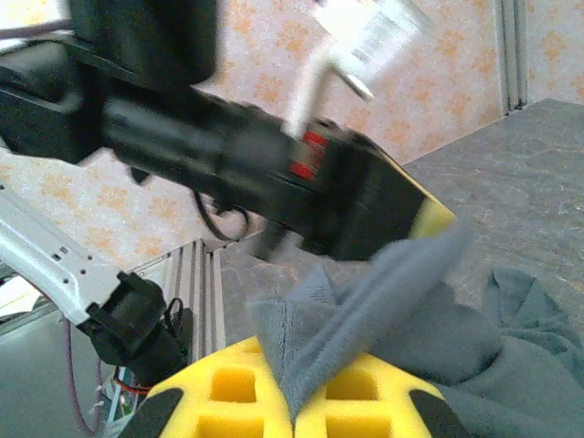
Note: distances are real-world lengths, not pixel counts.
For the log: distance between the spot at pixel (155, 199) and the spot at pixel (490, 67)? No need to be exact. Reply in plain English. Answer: Straight-line distance, the spot at pixel (155, 199) to the spot at pixel (490, 67): 72 cm.
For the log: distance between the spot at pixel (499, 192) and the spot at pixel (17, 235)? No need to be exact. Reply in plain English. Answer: Straight-line distance, the spot at pixel (499, 192) to the spot at pixel (17, 235): 60 cm.
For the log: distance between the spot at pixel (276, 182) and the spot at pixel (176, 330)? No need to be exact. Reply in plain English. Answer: Straight-line distance, the spot at pixel (276, 182) to the spot at pixel (176, 330): 42 cm.
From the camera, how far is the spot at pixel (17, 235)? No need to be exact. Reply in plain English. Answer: Relative to the camera, the spot at pixel (17, 235) sits at a depth of 35 cm.
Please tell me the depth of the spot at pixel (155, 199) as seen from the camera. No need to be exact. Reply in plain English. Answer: Looking through the camera, the spot at pixel (155, 199) is about 69 cm away.
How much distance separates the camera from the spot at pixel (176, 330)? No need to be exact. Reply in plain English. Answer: The spot at pixel (176, 330) is at a depth of 51 cm.
